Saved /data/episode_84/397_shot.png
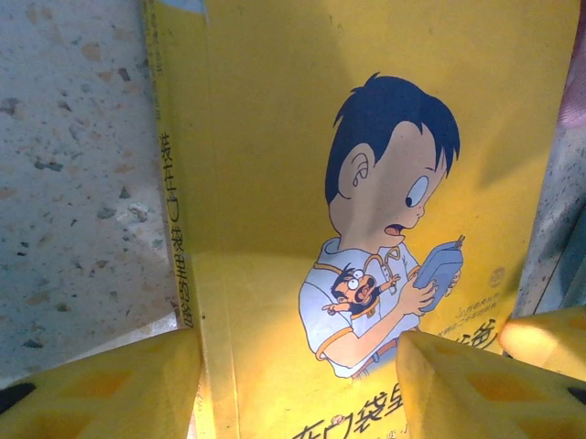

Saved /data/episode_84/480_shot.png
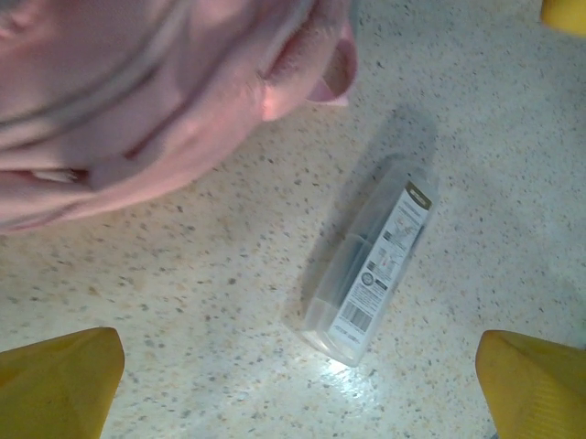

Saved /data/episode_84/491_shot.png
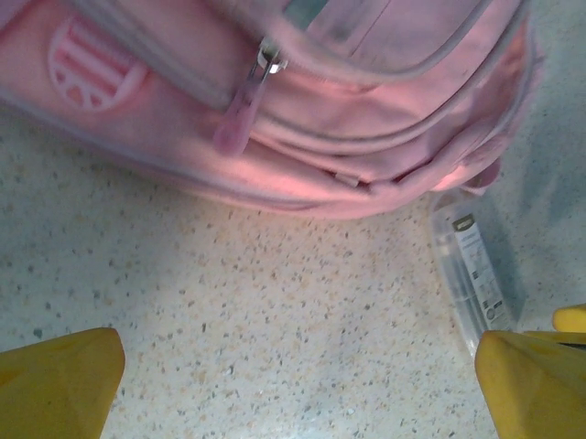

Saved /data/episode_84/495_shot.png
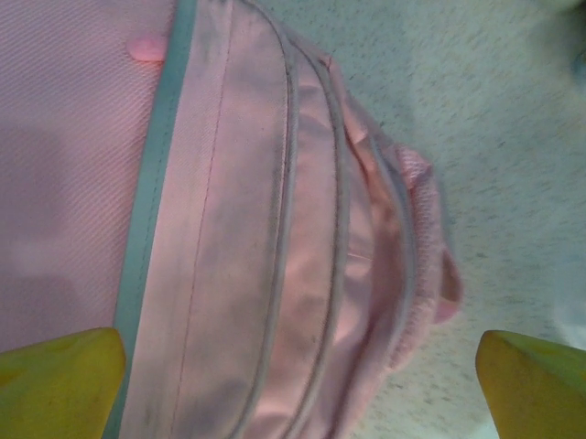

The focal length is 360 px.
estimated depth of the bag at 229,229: 14.3 centimetres
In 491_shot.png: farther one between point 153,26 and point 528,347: point 153,26
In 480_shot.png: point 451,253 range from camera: 26.4 centimetres
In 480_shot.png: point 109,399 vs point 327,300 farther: point 327,300
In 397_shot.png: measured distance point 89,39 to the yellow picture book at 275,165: 4.8 centimetres
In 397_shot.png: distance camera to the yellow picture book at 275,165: 8.9 centimetres
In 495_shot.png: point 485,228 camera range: 27.3 centimetres
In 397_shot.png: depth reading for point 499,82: 11.6 centimetres
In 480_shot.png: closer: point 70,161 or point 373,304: point 70,161
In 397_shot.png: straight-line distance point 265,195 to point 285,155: 1.1 centimetres
